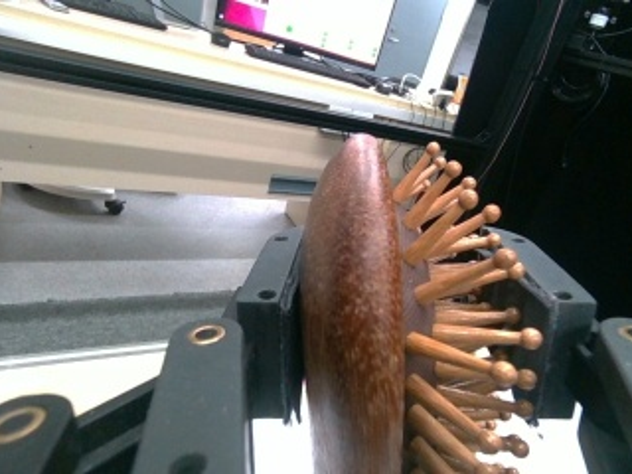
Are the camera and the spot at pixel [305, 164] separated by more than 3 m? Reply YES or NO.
NO

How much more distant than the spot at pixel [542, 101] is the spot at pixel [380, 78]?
About 0.46 m further away.

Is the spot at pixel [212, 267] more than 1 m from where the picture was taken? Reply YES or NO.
YES

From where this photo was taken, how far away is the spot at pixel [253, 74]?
Looks like 1.21 m.

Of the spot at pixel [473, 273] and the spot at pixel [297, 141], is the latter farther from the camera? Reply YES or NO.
YES

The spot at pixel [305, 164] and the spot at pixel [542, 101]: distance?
Estimated: 0.76 m.

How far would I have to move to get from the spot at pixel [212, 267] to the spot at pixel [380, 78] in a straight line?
0.98 m or so.

